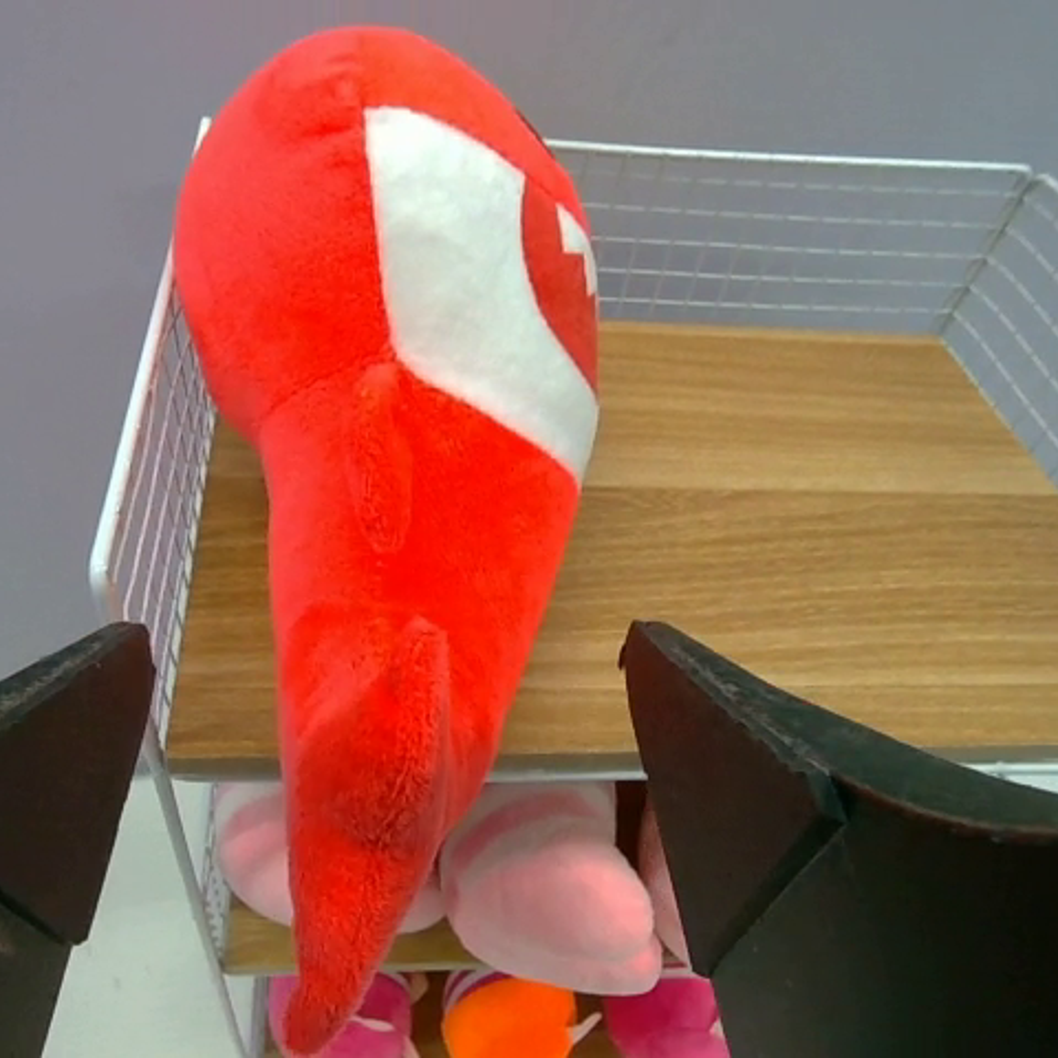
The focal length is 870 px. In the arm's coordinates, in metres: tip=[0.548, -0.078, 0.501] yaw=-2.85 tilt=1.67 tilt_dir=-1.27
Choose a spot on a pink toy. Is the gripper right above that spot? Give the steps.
Pink toy: at (666, 1023)
Where the gripper would land: (386, 635)
Gap right in the image ≈ 0.164 m
Gap up in the image ≈ 0.045 m (measured in the arm's xy plane; from this camera angle, the point appears below the landing spot)
Image right, in the arm's axes = (cos(yaw), sin(yaw)) = (cos(-2.85), sin(-2.85)) = (-0.958, -0.287)
Image up, in the arm's axes = (-sin(yaw), cos(yaw)) = (0.287, -0.958)
Move = gap right · image right + gap up · image up = 0.164 · (-0.958, -0.287) + 0.045 · (0.287, -0.958) = (-0.144, -0.090) m
Goal = tip + move = (0.548, -0.078) + (-0.144, -0.090) = (0.404, -0.168) m
Distance to move = √((-0.144)² + (-0.090)²) = 0.170 m
Lined up (within 0.02 m)? 0.170 ≥ 0.02, so no
